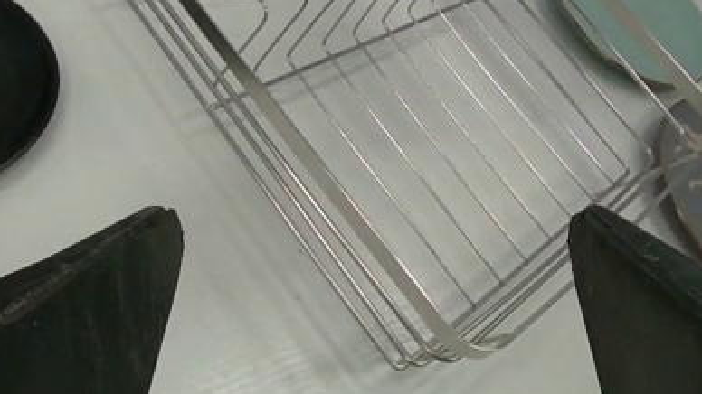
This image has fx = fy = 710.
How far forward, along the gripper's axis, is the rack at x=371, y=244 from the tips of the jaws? ~101 mm.
